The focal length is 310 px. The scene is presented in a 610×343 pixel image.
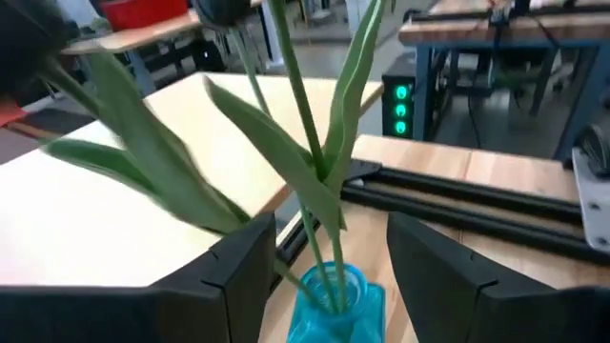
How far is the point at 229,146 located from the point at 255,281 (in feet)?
1.92

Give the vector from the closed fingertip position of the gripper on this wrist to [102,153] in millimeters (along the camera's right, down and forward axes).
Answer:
(-88, -27, 7)

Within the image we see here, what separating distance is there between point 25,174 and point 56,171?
3.18 inches

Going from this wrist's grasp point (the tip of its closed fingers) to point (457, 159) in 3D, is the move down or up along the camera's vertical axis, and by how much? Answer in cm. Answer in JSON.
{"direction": "up", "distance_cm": 4.1}

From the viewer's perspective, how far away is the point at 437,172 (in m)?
0.45

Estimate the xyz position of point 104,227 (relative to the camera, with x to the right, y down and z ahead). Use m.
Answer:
(-0.319, 0.084, 0.481)

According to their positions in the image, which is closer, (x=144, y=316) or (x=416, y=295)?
(x=144, y=316)

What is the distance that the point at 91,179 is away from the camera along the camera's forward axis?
0.61m

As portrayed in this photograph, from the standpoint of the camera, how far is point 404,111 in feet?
5.94

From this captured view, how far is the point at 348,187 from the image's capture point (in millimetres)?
440

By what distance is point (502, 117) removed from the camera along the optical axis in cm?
204.9

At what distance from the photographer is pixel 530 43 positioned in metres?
1.02

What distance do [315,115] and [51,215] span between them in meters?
0.53

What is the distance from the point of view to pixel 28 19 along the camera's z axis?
0.07 m

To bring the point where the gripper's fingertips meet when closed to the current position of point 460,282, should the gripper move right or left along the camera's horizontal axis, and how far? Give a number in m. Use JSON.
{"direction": "right", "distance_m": 0.023}

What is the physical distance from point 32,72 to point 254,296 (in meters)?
0.07

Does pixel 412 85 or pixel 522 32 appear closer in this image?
pixel 522 32

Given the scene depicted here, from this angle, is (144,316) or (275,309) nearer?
(144,316)

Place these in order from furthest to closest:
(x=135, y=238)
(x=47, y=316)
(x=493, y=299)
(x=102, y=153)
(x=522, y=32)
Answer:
1. (x=522, y=32)
2. (x=135, y=238)
3. (x=102, y=153)
4. (x=493, y=299)
5. (x=47, y=316)

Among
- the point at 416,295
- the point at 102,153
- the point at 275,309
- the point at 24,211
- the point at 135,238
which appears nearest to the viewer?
the point at 416,295

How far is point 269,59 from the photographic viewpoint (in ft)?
12.38

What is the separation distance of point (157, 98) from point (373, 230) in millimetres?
851

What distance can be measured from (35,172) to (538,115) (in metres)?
2.53

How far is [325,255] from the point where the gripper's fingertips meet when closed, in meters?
0.27

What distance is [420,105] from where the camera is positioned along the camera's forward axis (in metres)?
1.42

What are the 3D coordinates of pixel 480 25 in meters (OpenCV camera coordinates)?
(0.621, -0.531, 1.091)

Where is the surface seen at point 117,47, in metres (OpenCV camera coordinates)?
(-1.193, -0.801, 1.928)
